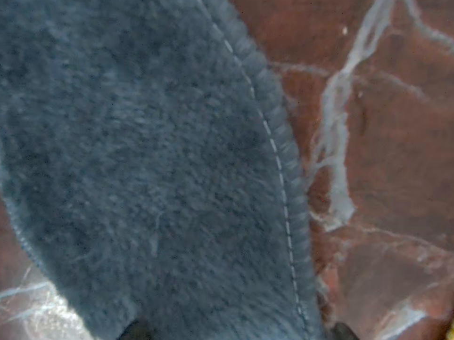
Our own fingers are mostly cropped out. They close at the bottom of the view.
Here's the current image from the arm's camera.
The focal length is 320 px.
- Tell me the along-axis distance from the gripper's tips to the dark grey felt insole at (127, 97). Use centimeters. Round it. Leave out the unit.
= 2
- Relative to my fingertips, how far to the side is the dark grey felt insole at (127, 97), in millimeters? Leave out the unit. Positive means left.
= 29
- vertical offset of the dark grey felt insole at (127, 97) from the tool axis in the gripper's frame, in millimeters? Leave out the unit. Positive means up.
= 63
